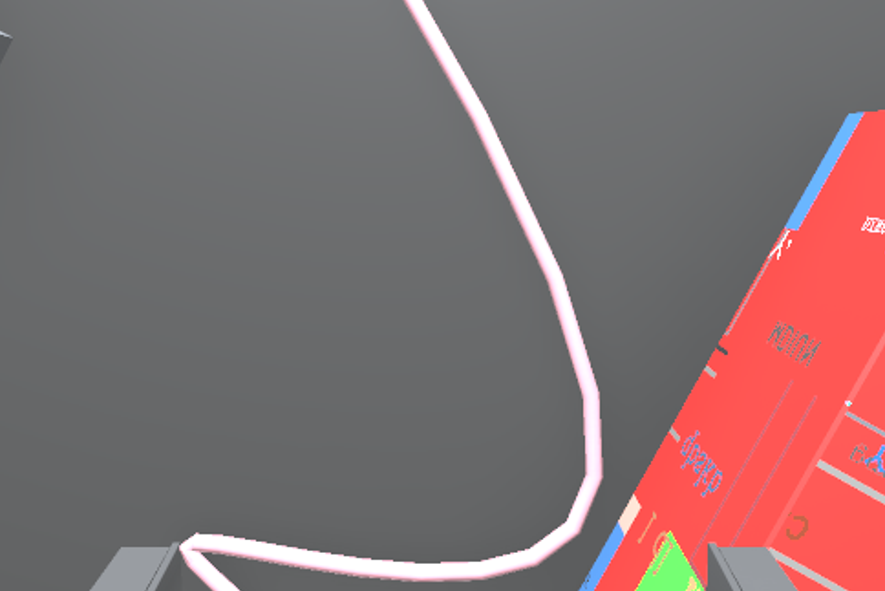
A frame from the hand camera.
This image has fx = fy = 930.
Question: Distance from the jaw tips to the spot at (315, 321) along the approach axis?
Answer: 11.6 centimetres

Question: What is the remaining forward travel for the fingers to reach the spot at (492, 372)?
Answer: 11.5 centimetres

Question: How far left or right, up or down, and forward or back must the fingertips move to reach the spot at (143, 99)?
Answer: 8.0 centimetres left / 6.1 centimetres up / 12.3 centimetres forward

